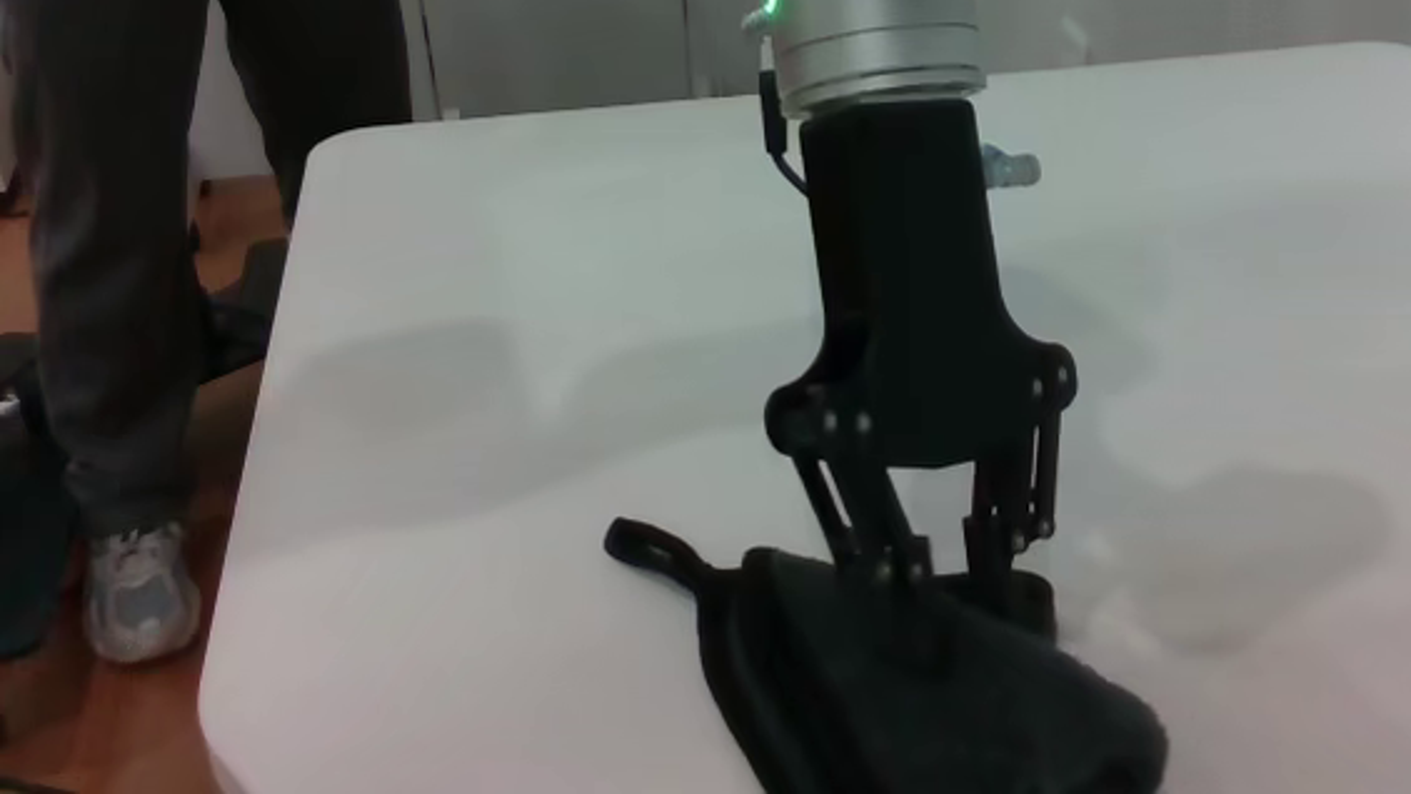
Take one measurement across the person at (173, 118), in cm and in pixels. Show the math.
Real size ≈ 32.4 cm
Edge pixels: (28, 134), (408, 93)
Apparent size = √((408 - 28)² + (134 - 93)²) = 382 px
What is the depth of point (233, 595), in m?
0.443
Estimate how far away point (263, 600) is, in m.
0.441
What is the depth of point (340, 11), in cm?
129.0
